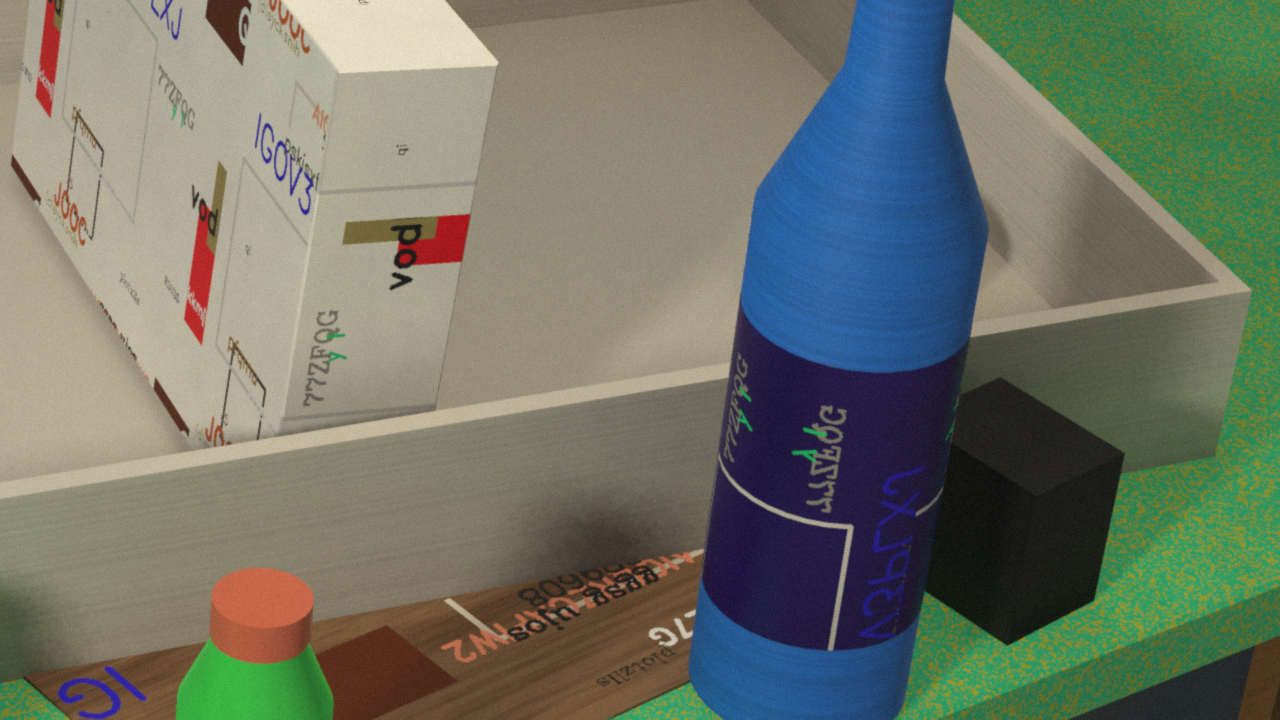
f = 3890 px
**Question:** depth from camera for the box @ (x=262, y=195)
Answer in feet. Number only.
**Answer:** 4.4

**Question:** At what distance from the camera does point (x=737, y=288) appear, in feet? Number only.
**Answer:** 5.1

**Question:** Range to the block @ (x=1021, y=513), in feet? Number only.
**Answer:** 4.4

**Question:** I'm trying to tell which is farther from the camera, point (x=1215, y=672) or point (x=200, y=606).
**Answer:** point (x=1215, y=672)

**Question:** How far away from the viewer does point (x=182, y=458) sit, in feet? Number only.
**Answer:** 4.2

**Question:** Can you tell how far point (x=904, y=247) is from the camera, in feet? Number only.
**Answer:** 4.0

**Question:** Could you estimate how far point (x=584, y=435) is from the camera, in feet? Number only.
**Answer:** 4.4

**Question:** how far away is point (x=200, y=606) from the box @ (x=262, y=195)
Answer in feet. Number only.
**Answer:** 0.5

